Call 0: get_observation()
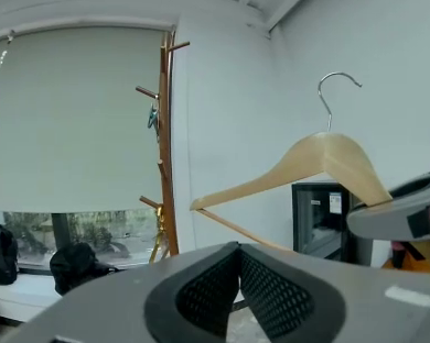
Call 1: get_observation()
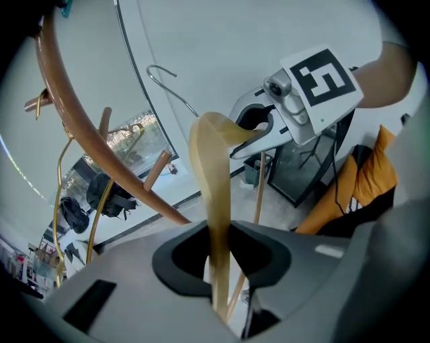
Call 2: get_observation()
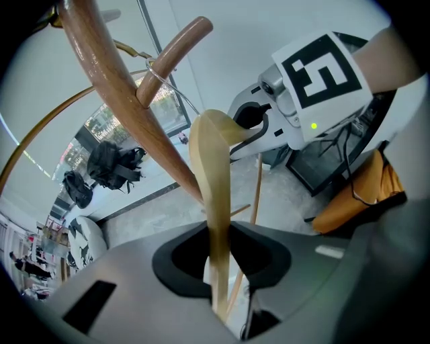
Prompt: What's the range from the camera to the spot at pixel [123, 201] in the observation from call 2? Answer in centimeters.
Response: Close to 81.5 centimetres.

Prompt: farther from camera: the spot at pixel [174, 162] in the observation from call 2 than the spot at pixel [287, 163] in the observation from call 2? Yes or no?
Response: no

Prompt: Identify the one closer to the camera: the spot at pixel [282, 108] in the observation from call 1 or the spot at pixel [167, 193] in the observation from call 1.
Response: The spot at pixel [282, 108] in the observation from call 1 is closest.

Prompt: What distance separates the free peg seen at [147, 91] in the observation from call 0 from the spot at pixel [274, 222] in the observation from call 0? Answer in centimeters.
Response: About 130.8 centimetres apart.

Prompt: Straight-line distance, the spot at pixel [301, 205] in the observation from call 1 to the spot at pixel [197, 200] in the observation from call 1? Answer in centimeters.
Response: Looks like 109.2 centimetres.

